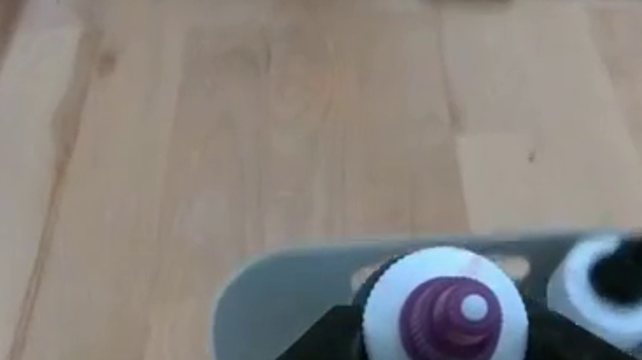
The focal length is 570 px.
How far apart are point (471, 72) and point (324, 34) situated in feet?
0.28

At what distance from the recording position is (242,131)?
0.949ft

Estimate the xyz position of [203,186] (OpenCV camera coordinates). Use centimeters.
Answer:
(-5.4, 0.3, 27.2)

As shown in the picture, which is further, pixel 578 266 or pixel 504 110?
pixel 504 110

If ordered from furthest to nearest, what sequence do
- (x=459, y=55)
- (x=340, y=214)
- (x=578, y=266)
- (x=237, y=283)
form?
1. (x=459, y=55)
2. (x=340, y=214)
3. (x=237, y=283)
4. (x=578, y=266)

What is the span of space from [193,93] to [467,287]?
24.7cm

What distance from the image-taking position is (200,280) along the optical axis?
244mm

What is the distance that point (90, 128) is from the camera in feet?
0.96

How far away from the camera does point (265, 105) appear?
0.30 m

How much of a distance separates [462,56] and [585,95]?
0.07 m

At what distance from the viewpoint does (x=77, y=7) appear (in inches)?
13.54

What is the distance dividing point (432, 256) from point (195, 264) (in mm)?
175

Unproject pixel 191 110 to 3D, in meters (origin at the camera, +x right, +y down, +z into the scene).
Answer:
(-0.064, -0.034, 0.298)

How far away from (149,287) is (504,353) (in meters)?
0.19

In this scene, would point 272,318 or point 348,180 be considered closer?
point 272,318

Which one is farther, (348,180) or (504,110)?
(504,110)

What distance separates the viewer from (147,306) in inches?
9.40

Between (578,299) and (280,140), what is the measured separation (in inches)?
6.94

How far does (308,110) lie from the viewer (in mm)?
295

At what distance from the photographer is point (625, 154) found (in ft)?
0.89

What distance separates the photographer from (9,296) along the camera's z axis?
9.63 inches

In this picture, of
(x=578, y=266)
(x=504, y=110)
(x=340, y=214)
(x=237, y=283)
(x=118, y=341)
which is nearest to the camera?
(x=578, y=266)

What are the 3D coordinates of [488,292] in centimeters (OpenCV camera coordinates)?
(2.5, 1.7, 8.1)
